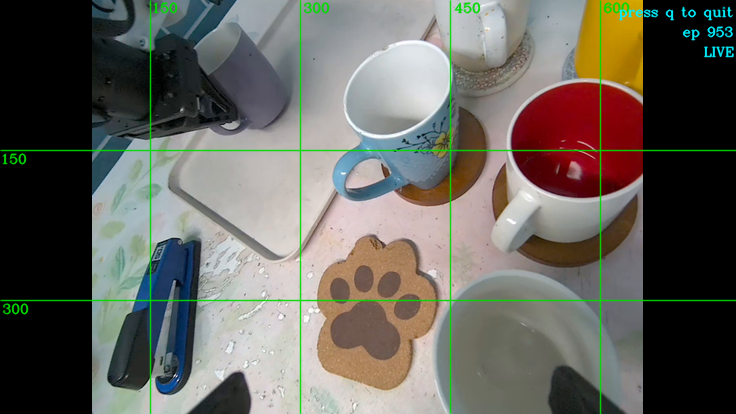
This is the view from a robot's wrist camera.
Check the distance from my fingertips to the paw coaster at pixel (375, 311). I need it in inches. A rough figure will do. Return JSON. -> {"value_in": 8}
